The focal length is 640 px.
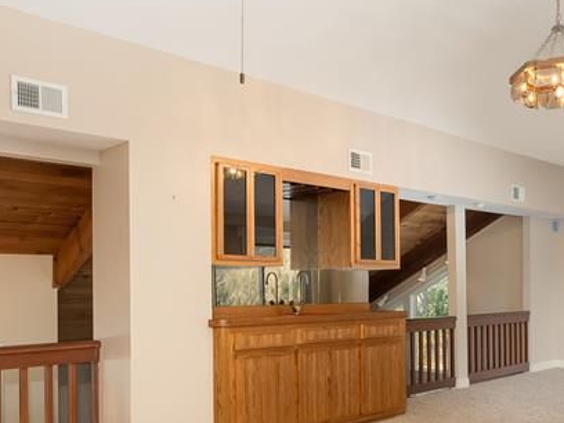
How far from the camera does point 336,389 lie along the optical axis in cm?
513

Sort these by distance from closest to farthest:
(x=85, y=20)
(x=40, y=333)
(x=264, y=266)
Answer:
1. (x=85, y=20)
2. (x=264, y=266)
3. (x=40, y=333)

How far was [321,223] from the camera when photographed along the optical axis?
5.68 meters

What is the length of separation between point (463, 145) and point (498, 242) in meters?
2.67

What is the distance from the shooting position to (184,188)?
455cm

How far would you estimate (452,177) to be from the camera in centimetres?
655

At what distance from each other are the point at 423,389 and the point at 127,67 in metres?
4.48

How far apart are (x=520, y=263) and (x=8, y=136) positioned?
261 inches

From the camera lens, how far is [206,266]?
4598 millimetres

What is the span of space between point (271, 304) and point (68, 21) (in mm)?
2464

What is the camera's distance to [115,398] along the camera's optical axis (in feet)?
14.3

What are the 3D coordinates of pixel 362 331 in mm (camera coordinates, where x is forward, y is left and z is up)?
(5382, -713, -1038)

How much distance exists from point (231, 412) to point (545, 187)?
5232 mm

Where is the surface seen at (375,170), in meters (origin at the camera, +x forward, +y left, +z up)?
(5.76, -0.87, 0.35)

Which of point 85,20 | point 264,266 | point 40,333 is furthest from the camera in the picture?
point 40,333

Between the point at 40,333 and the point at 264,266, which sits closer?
the point at 264,266

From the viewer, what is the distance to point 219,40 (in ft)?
15.0

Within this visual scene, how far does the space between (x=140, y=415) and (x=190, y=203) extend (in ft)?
4.73

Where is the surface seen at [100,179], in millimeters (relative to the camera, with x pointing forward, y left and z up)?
(4591, 1190, 193)

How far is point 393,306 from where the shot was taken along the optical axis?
10.1 meters

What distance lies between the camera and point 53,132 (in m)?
4.11

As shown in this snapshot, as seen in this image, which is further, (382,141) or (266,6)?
(382,141)
